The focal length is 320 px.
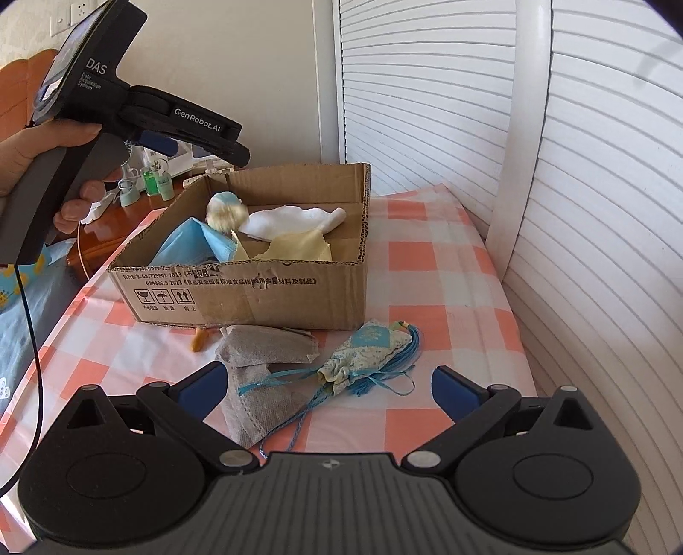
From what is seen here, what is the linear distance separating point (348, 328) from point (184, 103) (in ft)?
0.709

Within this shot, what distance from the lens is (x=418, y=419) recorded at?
213 millimetres

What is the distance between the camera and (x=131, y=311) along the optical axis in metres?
0.288

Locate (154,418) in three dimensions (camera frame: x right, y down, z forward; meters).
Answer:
(-0.050, 0.035, 0.074)

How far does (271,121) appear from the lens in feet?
2.910

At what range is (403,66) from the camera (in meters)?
0.496

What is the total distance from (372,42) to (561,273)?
64.7 centimetres

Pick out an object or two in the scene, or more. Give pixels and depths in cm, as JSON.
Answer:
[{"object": "blue face mask", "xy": [192, 243], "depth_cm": 32.2}, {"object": "grey face mask", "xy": [265, 376], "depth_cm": 22.1}, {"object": "little flowered pouch", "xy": [367, 350], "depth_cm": 23.2}]

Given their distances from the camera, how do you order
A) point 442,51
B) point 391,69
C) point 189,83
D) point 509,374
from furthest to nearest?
point 189,83, point 391,69, point 442,51, point 509,374

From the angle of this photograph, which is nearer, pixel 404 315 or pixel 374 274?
pixel 404 315

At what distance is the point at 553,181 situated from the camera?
0.256 m

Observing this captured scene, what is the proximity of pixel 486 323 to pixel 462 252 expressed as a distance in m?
0.116

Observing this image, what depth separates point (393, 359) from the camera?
0.247 m

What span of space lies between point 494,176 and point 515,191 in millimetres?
89

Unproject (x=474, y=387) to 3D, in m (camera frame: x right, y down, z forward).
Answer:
(0.052, 0.035, 0.105)

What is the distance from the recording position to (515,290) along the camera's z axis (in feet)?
1.179

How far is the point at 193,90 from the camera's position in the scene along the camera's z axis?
0.740 metres

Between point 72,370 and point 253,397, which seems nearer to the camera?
point 253,397
